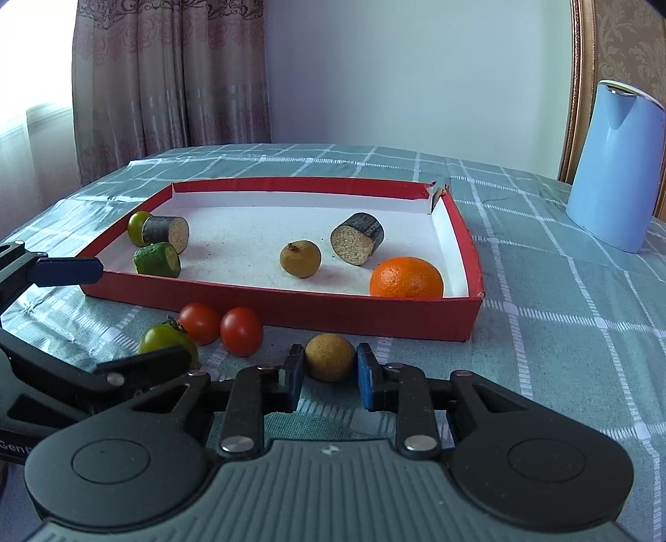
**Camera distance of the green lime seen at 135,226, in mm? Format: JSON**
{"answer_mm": 263}

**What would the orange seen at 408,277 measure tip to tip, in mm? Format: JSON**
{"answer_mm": 43}

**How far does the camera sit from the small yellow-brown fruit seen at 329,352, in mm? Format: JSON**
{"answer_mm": 136}

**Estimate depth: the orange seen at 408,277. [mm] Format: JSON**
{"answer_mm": 174}

